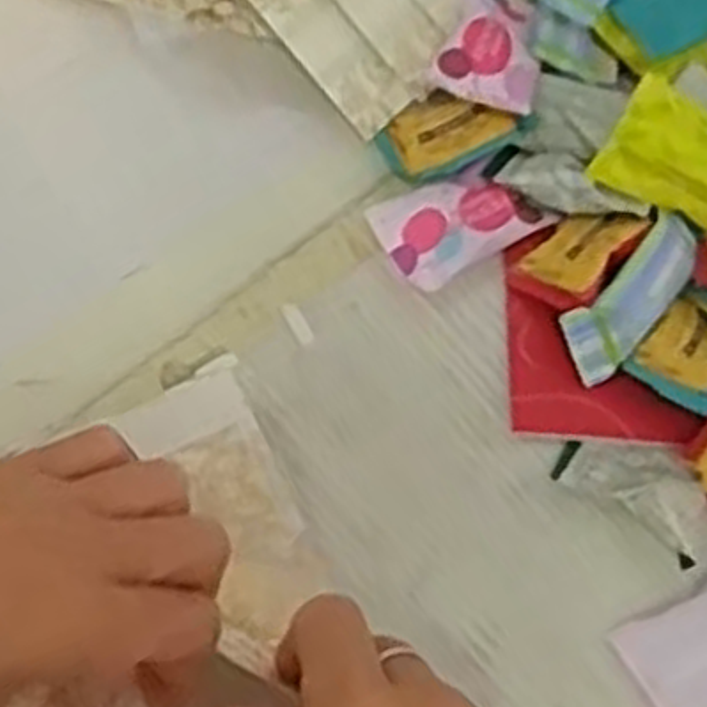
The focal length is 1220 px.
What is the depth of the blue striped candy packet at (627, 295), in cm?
41.9
